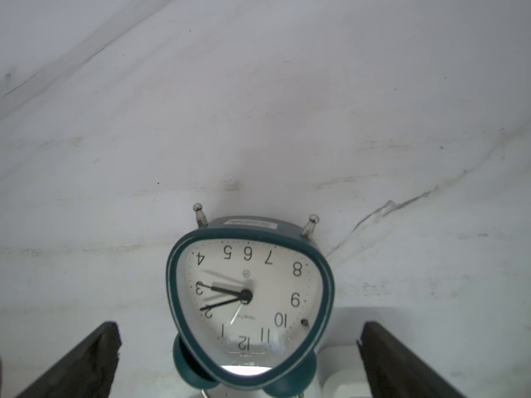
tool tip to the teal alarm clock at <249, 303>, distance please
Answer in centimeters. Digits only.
4

